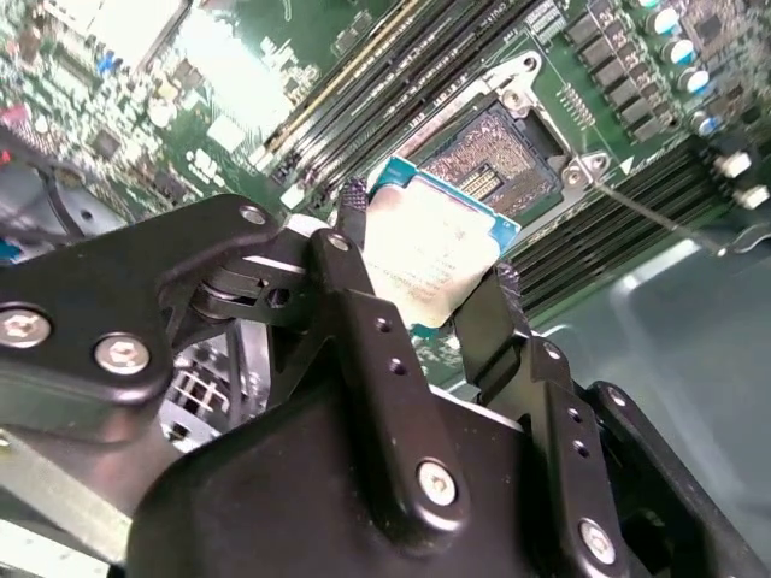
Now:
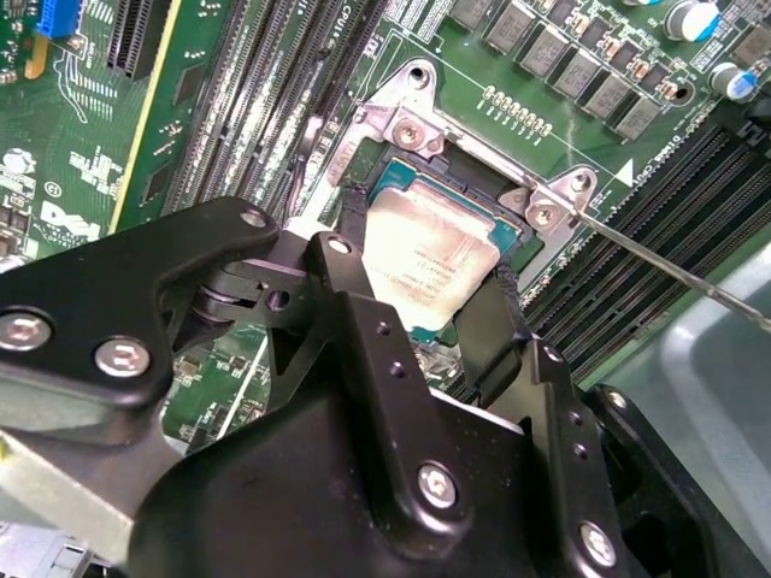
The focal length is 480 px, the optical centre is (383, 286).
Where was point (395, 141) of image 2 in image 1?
[503, 101]
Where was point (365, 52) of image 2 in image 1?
[503, 37]
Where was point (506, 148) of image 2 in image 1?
[563, 127]
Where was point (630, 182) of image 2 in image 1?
[627, 171]
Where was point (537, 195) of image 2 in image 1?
[573, 163]
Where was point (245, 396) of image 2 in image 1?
hidden
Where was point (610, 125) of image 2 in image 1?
[629, 130]
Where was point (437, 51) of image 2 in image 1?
[546, 51]
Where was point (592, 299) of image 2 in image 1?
[581, 244]
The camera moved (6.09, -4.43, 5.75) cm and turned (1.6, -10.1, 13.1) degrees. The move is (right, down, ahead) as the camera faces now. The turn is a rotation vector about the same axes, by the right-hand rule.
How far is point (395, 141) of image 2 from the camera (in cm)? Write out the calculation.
Match in image 1: (503, 101)
Lens distortion: small
Without the rotation = (503, 101) rotated by (-1.6, 10.1, -13.1) degrees = (548, 74)
Shift in x = 548 - 395 = 153 px
Pixels from centre = 548 - 383 = 165 px
Depth = (focal length · move right - pixels from centre · move ahead) / shift = (480 · 6.09 - 165 · 5.75) / 153 = (2923.2 - 948.75) / 153 = 1974.45 / 153 = 12.9 cm
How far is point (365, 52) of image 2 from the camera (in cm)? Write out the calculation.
Match in image 1: (503, 37)
Lens distortion: small
Without the rotation = (503, 37) rotated by (-1.6, 10.1, -13.1) degrees = (533, 11)
Shift in x = 533 - 365 = 168 px
Pixels from centre = 533 - 383 = 150 px
Depth = (focal length · move right - pixels from centre · move ahead) / shift = (480 · 6.09 - 150 · 5.75) / 168 = (2923.2 - 862.5) / 168 = 2060.7 / 168 = 12.3 cm
